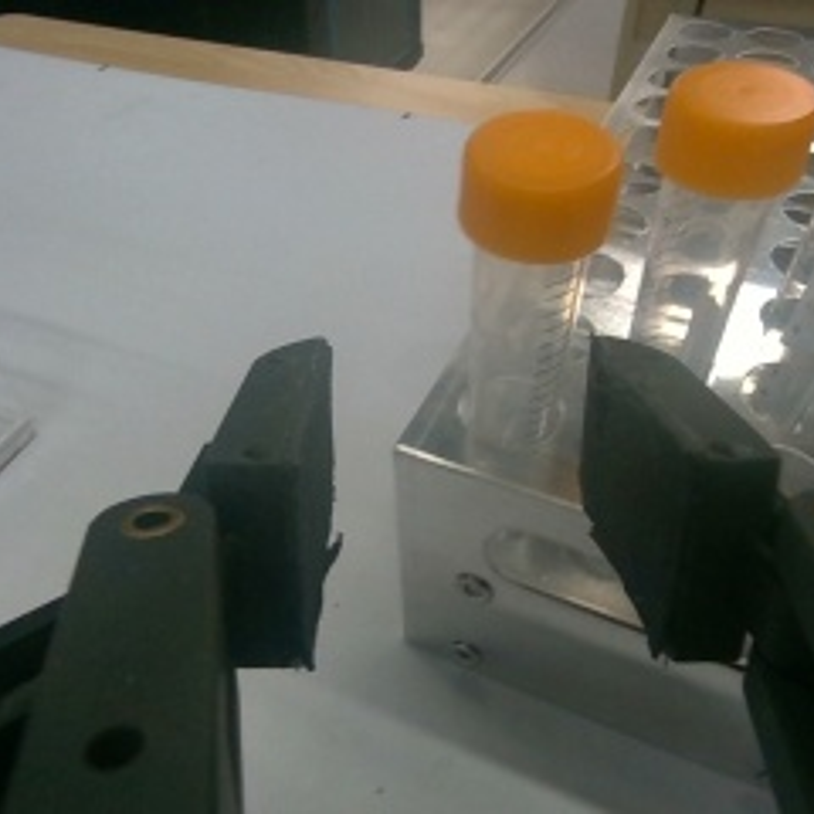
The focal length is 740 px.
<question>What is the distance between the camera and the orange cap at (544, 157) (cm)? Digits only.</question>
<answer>9.3</answer>
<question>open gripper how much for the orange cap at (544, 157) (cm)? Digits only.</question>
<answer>2.0</answer>
